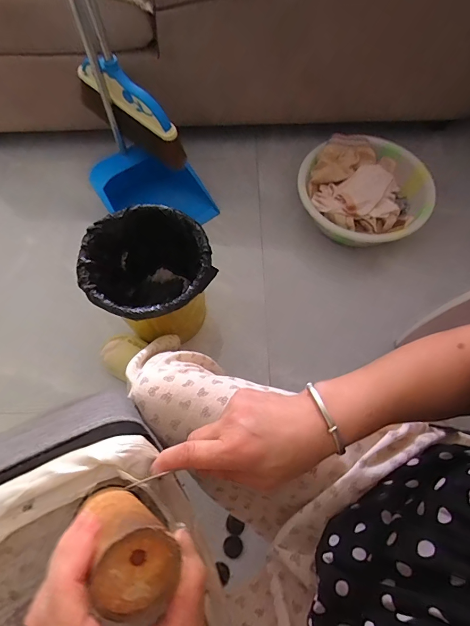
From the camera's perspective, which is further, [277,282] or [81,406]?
[277,282]

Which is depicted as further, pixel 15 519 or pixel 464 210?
pixel 464 210

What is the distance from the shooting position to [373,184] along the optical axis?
3.343ft

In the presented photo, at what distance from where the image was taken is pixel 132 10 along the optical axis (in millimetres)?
877

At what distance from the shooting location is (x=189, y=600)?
0.20 m

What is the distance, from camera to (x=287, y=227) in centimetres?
109.6

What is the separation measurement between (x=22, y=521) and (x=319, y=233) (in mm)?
974

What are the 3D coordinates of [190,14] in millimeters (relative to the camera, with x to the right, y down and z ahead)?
(-136, -907, 1087)

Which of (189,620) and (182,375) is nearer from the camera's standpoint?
(189,620)

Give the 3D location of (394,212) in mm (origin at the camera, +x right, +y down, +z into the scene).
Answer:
(440, -277, 986)

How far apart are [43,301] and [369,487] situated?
0.88 m

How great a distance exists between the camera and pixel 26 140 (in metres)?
1.18

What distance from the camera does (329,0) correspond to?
29.87 inches

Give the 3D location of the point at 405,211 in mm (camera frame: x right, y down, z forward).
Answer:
(507, -302, 1062)

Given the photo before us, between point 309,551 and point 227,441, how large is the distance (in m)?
0.26

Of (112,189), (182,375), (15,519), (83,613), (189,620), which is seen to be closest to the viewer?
(83,613)

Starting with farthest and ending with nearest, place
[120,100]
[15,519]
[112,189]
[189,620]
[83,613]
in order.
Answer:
[112,189] > [120,100] > [15,519] > [189,620] > [83,613]

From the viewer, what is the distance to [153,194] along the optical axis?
3.404 feet

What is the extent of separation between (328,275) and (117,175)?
656 millimetres

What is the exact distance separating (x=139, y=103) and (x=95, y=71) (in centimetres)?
11.8

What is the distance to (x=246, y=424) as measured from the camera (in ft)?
0.90

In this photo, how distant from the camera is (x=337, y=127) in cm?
113.9

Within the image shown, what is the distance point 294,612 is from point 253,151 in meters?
1.21
